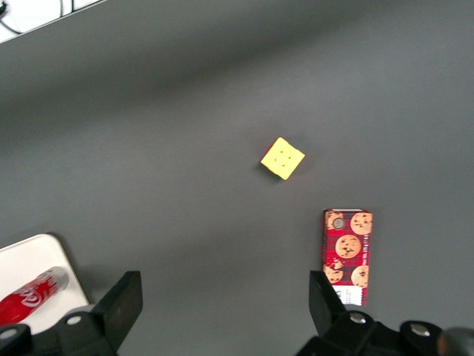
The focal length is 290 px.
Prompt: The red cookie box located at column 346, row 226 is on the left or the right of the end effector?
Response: right

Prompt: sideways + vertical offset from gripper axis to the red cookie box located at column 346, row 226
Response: 209 mm to the right / 88 mm down

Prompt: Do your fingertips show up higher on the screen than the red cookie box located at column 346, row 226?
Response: No

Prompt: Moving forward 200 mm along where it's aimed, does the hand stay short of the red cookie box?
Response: Yes

